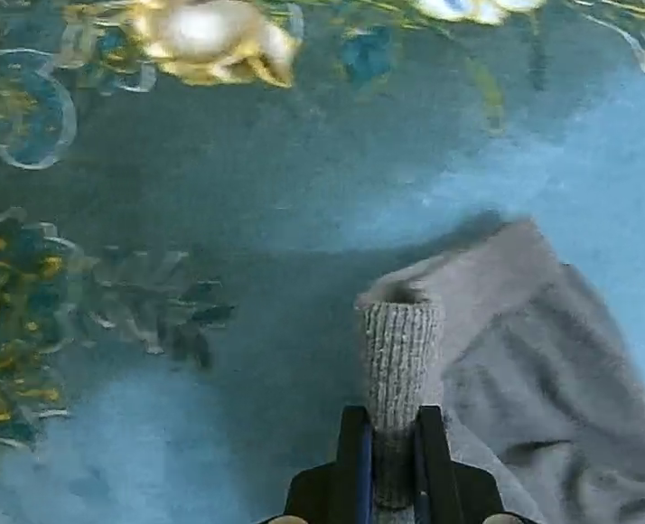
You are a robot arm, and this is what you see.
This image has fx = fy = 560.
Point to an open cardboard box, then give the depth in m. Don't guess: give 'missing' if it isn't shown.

missing

